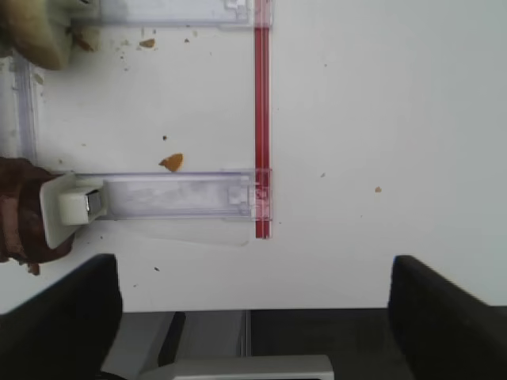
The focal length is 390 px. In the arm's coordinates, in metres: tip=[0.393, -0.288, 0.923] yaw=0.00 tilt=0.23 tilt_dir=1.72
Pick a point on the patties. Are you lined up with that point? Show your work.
Patties: pixel (20, 209)
Going straight down, the gripper lands at: (261, 188)
Error right in the picture ≈ -0.135 m
Error up in the picture ≈ -0.002 m
Picture right, in the arm's axes = (cos(yaw), sin(yaw)) = (cos(0.00), sin(0.00)) = (1.000, 0.000)
Picture up, in the arm's axes = (-sin(yaw), cos(yaw)) = (0.000, 1.000)
Move = error right × picture right + error up × picture up = -0.135 × (1.000, 0.000) + (-0.002) × (0.000, 1.000) = (-0.135, -0.002) m
Target = tip + move = (0.393, -0.288) + (-0.135, -0.002) = (0.258, -0.290) m
Distance to move = √((-0.135)² + (-0.002)²) = 0.135 m
Lined up (within 0.02 m)? 0.135 ≥ 0.02, so no
